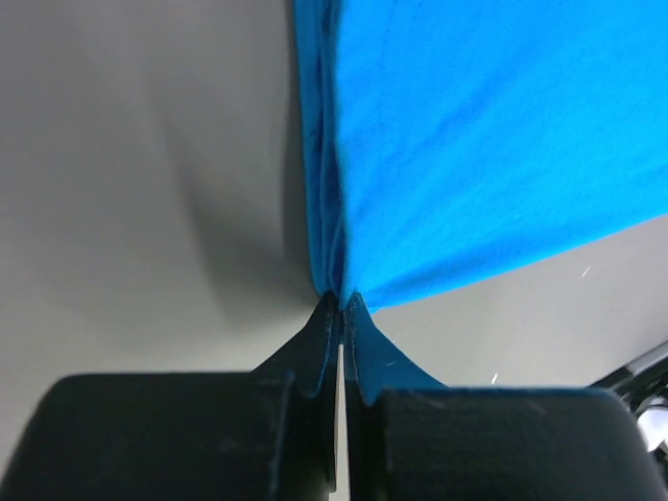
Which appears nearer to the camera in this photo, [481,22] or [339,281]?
[481,22]

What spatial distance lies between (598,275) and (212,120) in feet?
0.794

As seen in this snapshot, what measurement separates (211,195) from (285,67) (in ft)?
0.124

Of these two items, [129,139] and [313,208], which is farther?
[313,208]

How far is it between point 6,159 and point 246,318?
0.080 metres

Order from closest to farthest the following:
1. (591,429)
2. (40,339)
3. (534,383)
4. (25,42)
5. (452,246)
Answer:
(591,429) < (25,42) < (40,339) < (452,246) < (534,383)

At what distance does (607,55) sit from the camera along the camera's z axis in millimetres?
140

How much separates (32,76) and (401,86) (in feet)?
0.282

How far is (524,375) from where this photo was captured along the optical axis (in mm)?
292

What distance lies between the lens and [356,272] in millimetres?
142

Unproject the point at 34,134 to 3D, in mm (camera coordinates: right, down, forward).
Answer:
(-63, -24, 84)

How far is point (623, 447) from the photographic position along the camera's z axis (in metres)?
0.030

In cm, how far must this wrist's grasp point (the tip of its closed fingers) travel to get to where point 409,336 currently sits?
5.8

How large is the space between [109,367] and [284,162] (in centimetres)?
8.6

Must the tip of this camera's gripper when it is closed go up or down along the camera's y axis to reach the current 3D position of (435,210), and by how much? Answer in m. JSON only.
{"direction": "up", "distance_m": 0.034}

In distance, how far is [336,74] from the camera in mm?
104

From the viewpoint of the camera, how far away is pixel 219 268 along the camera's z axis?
12.4 cm

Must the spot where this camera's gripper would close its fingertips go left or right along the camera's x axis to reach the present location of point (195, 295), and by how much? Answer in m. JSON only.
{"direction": "left", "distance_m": 0.045}

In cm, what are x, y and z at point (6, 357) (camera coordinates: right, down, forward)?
(-9.2, 2.9, 11.1)

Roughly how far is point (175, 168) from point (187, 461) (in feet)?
0.277

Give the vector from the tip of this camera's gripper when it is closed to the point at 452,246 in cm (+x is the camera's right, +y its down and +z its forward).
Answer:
(4.4, -2.1, 1.4)

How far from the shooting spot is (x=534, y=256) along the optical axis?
195mm

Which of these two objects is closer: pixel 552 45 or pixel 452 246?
pixel 552 45

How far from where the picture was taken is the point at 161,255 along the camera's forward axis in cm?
11.3

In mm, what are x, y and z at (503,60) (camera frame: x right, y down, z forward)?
(50, -59, 124)

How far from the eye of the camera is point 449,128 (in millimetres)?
129

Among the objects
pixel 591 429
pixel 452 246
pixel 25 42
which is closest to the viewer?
pixel 591 429
